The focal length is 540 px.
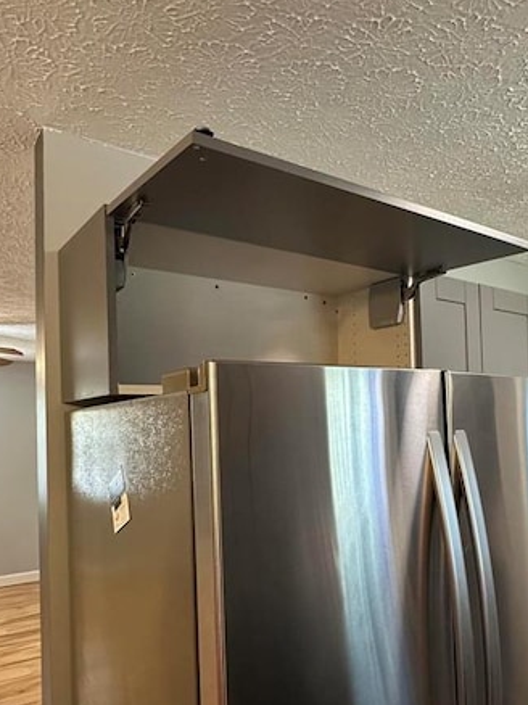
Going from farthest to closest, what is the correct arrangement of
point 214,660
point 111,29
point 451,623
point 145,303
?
point 145,303
point 111,29
point 451,623
point 214,660

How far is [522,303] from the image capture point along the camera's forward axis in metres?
2.02

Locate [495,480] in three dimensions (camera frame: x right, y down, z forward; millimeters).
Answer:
(477, 266, 1041)

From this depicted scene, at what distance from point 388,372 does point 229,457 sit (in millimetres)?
317

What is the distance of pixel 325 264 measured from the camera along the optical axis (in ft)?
5.07

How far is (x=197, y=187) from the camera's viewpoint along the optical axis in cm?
109

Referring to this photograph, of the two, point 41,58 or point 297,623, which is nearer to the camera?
point 297,623

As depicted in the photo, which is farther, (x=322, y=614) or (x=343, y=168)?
(x=343, y=168)

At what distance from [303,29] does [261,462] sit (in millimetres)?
836

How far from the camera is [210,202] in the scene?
3.77 feet

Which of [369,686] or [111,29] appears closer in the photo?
[369,686]

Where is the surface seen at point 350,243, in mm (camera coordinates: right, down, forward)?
(229, -266, 1396)

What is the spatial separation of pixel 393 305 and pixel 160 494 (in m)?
1.04

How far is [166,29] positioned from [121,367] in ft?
2.32

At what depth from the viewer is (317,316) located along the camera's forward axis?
69.1 inches

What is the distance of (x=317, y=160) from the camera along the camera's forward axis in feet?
5.30

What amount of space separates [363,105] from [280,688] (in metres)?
1.25

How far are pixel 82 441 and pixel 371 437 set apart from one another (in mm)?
663

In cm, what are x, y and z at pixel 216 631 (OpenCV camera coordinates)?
(-6, 39, 71)

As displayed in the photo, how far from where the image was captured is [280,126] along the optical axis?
1.44 m

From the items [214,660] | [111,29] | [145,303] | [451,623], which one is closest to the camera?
[214,660]

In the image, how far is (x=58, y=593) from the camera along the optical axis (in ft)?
4.19

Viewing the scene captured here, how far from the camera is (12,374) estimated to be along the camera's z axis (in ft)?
21.4
